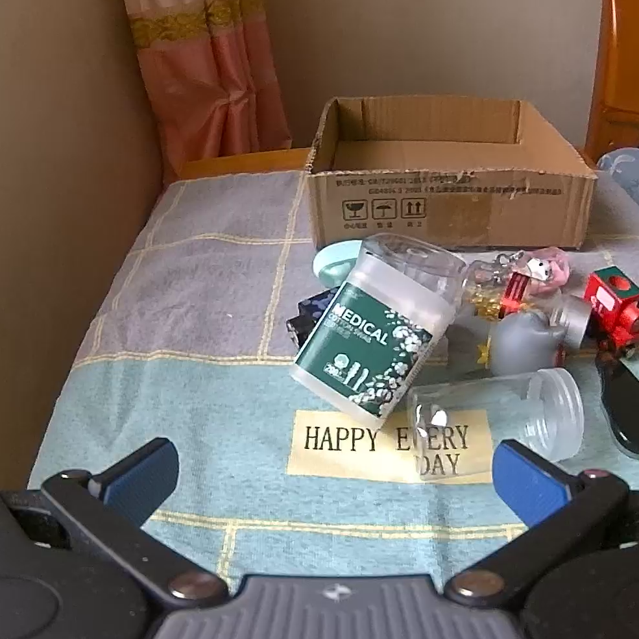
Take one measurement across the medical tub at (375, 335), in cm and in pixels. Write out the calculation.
Actual span ≈ 6.3 cm
Edges: (333, 297), (431, 352)
Span in the image = √((431 - 333)² + (352 - 297)²) = 112 px
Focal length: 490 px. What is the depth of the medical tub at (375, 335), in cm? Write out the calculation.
Depth = focal length · actual span / span in the image = 490 · 6.3 / 112 = 27.6 cm
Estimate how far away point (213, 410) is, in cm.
30.9
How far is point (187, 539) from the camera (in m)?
0.241
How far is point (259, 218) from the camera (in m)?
0.476
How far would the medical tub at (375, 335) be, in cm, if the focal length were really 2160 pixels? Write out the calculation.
Depth = focal length · actual span / span in the image = 2160 · 6.3 / 112 = 121.5 cm
